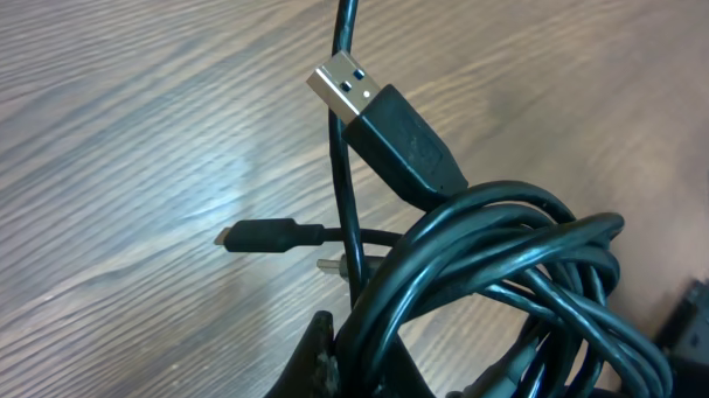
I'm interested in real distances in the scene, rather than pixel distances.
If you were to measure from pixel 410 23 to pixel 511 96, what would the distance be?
134 mm

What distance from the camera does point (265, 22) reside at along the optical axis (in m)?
0.325

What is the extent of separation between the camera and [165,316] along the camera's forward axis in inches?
10.14

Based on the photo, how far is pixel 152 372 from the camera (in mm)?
249

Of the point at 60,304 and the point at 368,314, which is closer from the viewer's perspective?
the point at 368,314

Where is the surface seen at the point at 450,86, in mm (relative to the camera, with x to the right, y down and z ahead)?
(97, -113, 380)

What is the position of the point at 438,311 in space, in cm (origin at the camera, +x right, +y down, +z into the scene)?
(7.3, 9.8, 32.9)

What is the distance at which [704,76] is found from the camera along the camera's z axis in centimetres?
55.2

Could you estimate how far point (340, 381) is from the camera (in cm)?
7.9

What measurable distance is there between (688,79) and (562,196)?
0.336 metres

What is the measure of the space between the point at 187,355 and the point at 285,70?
23.1 cm

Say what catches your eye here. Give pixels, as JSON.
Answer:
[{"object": "silvery USB plug", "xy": [342, 84]}, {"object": "looped cables", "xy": [500, 279]}, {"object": "small plug", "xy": [259, 236]}]

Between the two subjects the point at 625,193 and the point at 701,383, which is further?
the point at 625,193

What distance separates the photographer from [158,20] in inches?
11.57

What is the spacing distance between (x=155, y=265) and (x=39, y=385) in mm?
91

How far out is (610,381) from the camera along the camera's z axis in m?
0.380

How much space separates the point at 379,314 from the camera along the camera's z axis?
8.5 cm
